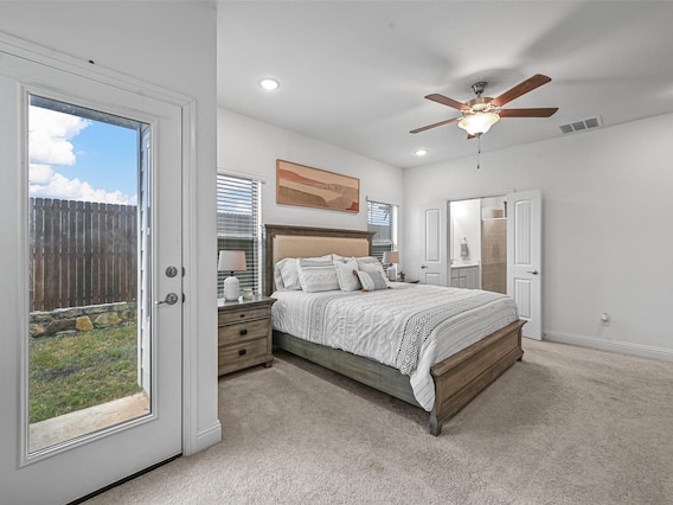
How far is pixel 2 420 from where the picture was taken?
128 cm

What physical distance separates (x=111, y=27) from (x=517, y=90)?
270cm

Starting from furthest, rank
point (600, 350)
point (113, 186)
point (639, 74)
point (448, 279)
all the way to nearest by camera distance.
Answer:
point (448, 279) > point (600, 350) > point (639, 74) > point (113, 186)

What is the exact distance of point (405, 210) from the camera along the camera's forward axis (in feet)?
20.5

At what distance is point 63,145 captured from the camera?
4.78 ft

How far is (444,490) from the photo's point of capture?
5.38ft

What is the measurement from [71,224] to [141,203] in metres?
0.34

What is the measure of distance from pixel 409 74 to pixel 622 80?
1978 millimetres

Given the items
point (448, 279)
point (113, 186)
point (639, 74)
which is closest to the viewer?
point (113, 186)

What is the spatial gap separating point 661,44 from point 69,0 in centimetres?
387

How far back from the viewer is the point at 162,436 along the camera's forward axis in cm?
174

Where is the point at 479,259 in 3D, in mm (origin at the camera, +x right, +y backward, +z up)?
(3146, -7040, -141)

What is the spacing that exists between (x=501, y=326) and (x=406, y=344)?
1.39 meters

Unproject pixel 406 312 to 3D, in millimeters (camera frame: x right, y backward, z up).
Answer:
(557, -2517, -478)

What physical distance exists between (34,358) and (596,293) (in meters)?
5.55

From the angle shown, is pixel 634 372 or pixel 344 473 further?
pixel 634 372

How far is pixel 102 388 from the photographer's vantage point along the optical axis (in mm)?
1590

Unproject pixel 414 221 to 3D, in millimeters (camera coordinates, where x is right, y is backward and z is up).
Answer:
(1490, -6112, 613)

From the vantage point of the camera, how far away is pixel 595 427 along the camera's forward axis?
88.7 inches

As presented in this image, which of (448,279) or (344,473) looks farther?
(448,279)

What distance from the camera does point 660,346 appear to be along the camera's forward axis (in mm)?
3783

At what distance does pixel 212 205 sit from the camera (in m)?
1.93

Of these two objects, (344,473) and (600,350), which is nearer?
(344,473)
